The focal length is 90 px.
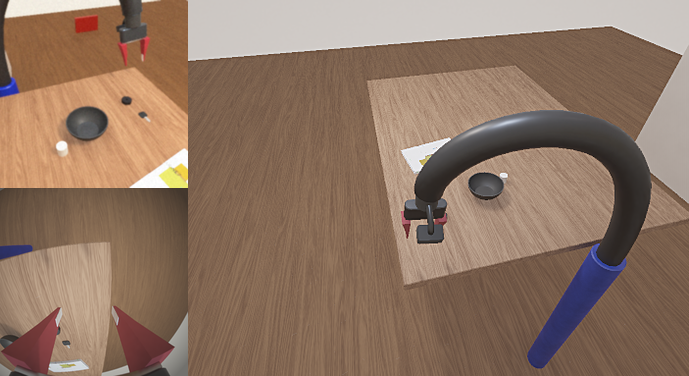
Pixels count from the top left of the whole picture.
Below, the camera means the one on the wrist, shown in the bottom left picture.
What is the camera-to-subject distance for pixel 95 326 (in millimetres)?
243

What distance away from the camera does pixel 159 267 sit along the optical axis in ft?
4.160

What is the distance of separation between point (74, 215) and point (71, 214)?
0.087 ft

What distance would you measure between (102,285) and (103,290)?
12 millimetres

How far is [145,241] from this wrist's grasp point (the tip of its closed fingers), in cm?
131.6

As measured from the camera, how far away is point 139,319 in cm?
159.3

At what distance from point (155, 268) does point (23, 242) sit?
1.812 meters

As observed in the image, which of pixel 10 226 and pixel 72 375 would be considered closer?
pixel 72 375

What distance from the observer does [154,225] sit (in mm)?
1005

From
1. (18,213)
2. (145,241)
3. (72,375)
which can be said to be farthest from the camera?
(145,241)

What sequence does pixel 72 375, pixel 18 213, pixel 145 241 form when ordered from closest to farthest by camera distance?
pixel 72 375 < pixel 18 213 < pixel 145 241

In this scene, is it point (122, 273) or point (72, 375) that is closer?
point (72, 375)

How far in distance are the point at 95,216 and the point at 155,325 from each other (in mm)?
2602

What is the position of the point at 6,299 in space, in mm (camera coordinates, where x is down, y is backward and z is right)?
(43, -161, -215)

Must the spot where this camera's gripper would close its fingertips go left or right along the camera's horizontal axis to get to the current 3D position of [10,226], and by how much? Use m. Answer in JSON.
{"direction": "left", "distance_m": 0.923}

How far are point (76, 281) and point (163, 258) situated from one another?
161.4 cm

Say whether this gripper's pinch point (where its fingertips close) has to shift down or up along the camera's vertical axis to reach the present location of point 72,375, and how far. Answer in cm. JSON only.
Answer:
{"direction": "down", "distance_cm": 63.7}

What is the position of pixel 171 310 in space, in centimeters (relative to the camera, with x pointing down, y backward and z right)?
(74.5, -189.6, 213.1)

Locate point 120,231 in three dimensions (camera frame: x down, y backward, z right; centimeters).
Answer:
(-58.0, -95.7, 31.9)

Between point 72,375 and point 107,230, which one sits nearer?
point 72,375

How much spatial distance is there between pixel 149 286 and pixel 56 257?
1.524m

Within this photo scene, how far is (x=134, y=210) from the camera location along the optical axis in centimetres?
88.2

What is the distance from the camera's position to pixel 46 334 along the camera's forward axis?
6.4 centimetres

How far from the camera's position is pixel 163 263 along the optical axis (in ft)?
4.135

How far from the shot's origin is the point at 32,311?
188 mm

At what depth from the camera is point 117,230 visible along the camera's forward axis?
94.7 centimetres

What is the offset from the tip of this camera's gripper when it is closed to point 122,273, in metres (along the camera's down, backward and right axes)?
(-0.143, -1.033, 0.372)
